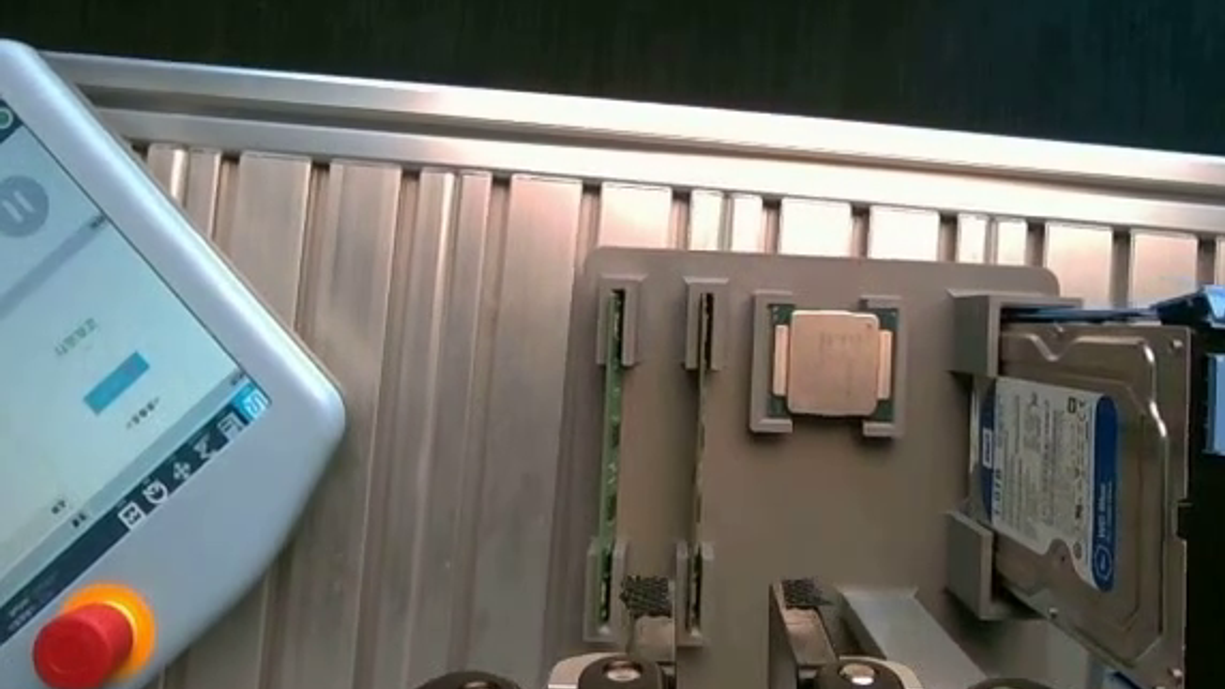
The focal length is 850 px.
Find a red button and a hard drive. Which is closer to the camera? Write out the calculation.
Red button: at (82, 647), depth ≈ 29.8 cm
Hard drive: at (1125, 525), depth ≈ 23.8 cm
Depths: 23.8 < 29.8
Closer to the camera: hard drive
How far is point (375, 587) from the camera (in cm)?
35.7
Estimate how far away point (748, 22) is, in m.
1.229
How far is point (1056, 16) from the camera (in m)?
1.257
